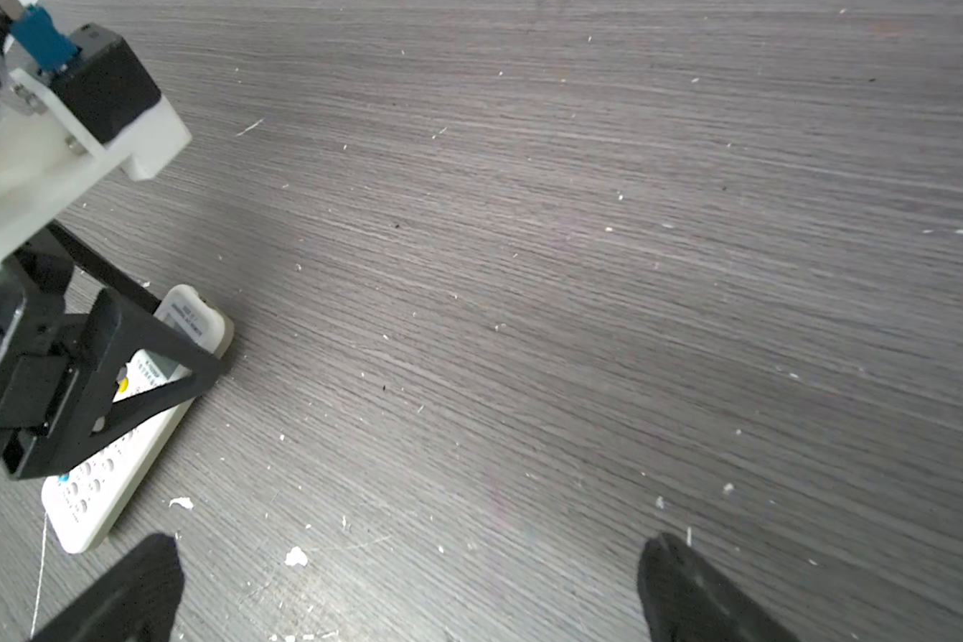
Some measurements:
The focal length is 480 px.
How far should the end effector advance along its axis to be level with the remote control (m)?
0.114
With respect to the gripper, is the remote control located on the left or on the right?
left
